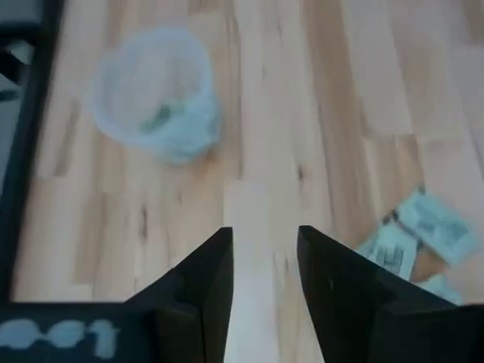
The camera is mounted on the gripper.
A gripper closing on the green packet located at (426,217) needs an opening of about 0.034 m.
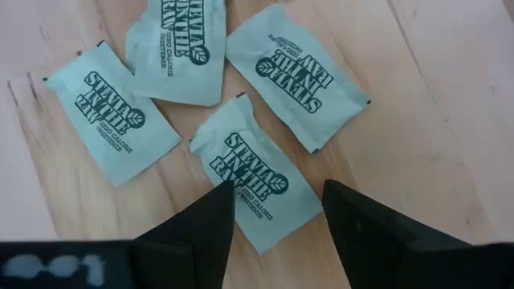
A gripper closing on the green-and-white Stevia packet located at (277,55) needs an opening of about 0.033 m.
